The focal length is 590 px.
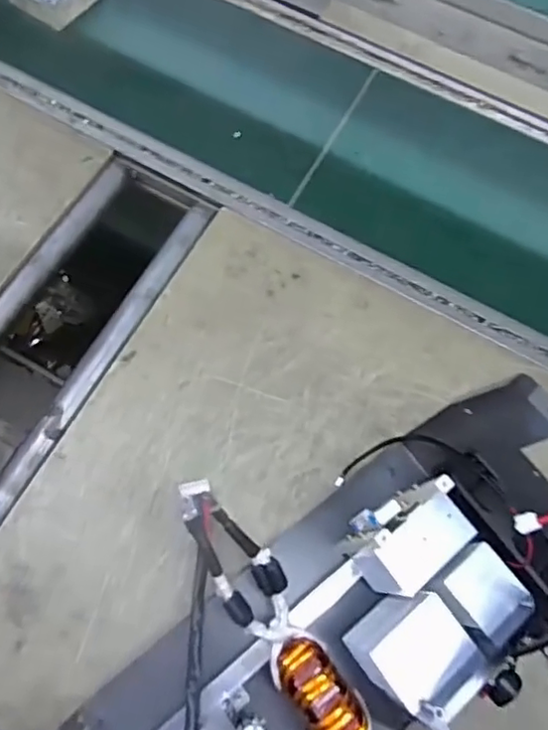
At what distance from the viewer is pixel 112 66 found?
33.50 inches

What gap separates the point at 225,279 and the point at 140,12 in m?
0.49

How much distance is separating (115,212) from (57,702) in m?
0.82

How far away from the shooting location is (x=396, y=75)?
855 mm

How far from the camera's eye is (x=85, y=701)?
0.60 metres

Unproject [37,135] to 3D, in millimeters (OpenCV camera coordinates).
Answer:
(-333, -322, 782)

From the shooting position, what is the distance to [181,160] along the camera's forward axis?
790 millimetres

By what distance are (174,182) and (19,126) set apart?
9.30 inches

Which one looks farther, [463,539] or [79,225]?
[79,225]

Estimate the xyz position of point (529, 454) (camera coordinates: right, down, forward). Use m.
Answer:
(0.199, 0.067, 0.481)

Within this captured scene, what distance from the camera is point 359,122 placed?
0.83 meters

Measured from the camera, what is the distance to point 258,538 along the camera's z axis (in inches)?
26.77

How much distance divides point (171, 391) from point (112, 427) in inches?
3.00

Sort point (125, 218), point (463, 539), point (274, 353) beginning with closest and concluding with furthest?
point (463, 539)
point (274, 353)
point (125, 218)

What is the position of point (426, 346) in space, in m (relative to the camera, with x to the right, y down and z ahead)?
(0.190, -0.027, 0.744)

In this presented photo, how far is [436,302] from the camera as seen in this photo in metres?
0.76

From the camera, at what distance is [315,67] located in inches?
33.75

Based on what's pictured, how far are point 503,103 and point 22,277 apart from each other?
76.7 cm

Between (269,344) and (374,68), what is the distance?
0.48m

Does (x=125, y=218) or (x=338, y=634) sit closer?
(x=338, y=634)

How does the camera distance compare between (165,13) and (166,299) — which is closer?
(166,299)

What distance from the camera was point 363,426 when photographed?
711 mm

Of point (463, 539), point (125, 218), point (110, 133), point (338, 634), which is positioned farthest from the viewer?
point (125, 218)
